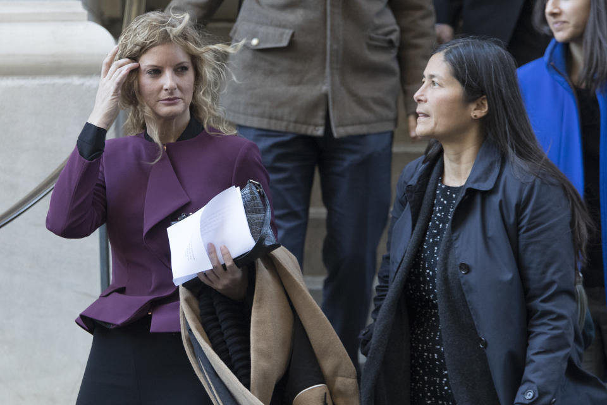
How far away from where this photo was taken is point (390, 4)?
750 centimetres

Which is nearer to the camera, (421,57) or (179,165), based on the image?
(179,165)

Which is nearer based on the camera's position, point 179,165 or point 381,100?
point 179,165

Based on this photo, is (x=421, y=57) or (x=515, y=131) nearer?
(x=515, y=131)

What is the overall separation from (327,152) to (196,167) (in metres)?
2.19

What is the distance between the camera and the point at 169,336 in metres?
4.71

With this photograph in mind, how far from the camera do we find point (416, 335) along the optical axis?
5285 mm

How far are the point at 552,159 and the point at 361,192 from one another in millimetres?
972

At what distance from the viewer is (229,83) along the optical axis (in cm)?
716

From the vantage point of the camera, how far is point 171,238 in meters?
4.56

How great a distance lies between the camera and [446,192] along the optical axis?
5.29 metres

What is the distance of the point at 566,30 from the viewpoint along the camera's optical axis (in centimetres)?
659

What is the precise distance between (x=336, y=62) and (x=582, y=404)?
2.50 m

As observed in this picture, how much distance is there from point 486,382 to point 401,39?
290cm

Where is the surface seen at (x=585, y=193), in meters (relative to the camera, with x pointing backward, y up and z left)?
(-6.62, 0.04, -1.09)

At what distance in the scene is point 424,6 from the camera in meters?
7.40

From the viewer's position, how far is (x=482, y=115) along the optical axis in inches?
205

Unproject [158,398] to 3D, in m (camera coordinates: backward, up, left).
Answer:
(-4.63, -0.53, 0.39)

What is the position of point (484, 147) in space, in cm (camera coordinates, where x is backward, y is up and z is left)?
(-516, 17, -55)

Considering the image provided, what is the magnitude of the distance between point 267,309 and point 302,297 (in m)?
0.17

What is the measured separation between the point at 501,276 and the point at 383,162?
2.52 metres
